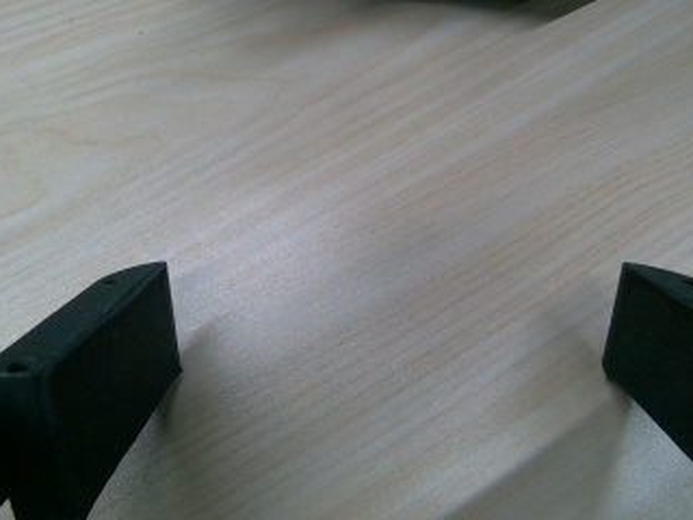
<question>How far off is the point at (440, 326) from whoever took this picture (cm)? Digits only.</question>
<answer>13.5</answer>
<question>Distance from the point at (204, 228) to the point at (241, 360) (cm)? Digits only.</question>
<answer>4.6</answer>
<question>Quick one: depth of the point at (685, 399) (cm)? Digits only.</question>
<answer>8.0</answer>
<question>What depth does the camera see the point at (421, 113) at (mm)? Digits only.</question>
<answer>176</answer>
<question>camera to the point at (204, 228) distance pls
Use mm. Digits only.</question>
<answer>151</answer>
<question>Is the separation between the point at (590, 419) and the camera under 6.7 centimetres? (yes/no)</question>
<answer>no</answer>
